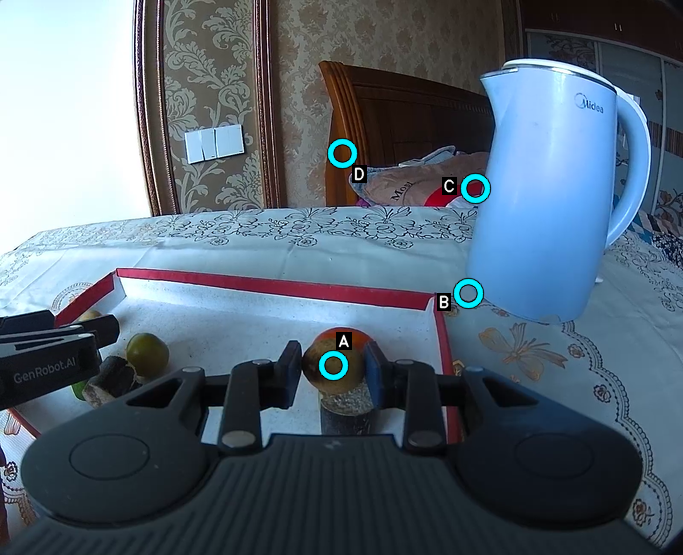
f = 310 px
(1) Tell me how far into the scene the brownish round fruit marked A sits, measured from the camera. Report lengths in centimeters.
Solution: 12.4cm
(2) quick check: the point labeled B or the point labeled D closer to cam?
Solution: the point labeled B
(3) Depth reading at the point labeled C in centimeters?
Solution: 104.8cm
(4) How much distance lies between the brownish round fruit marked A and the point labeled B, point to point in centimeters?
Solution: 21.2cm
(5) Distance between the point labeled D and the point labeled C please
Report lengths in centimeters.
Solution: 49.7cm
